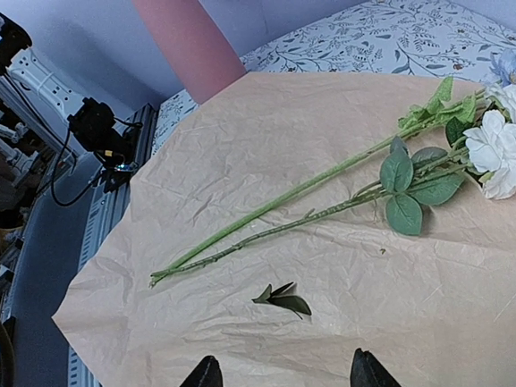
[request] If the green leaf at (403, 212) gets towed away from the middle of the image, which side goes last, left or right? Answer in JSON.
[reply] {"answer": "left"}
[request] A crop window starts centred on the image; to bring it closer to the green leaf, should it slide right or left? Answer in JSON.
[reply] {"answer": "right"}
